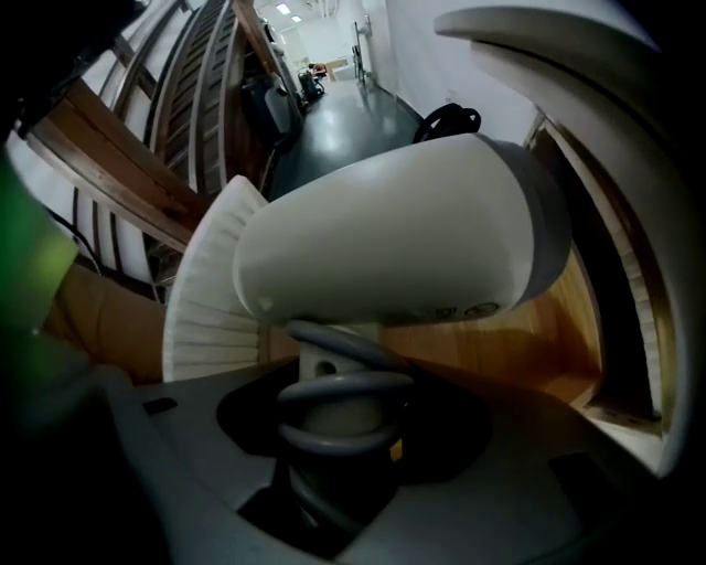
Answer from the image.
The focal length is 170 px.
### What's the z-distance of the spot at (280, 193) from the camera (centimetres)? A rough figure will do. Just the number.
112

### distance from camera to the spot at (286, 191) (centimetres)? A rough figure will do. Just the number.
112

